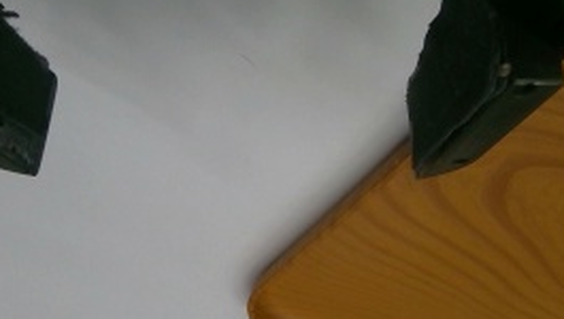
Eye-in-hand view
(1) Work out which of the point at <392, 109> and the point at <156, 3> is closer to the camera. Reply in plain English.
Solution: The point at <156, 3> is in front.
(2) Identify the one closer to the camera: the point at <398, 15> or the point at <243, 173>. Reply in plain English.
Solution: The point at <398, 15> is nearer.
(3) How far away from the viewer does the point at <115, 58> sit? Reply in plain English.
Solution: I'd estimate 15.5 cm.
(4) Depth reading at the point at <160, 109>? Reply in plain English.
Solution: Roughly 16.7 cm.
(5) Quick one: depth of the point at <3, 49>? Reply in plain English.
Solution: 8.0 cm.
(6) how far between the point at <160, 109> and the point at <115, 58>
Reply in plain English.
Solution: Around 2.3 cm, point to point.
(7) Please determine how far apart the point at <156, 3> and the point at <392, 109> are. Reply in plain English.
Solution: Looks like 8.7 cm.
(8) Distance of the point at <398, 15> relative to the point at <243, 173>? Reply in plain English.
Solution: 8.3 cm or so.
